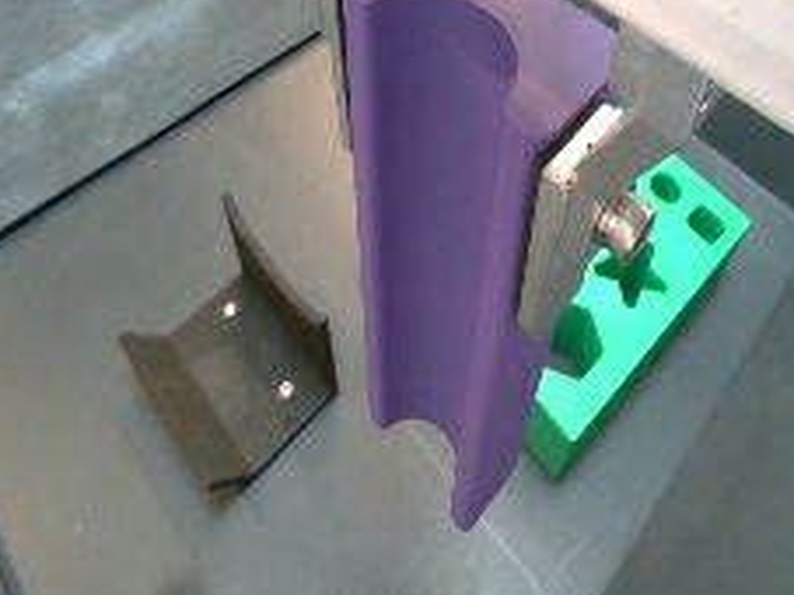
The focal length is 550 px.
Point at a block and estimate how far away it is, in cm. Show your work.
Location: (620, 323)
Opposite edges: (531, 448), (708, 183)
Size in the image = sqrt((708 - 531)**2 + (448 - 183)**2) = 319 px
True size ~ 23.4 cm
Distance from the camera = focal length * true size / size in the image = 550 * 23.4 / 319 = 40.3 cm
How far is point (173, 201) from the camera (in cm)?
49.8
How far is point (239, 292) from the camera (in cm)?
44.8
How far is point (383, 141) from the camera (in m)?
0.148
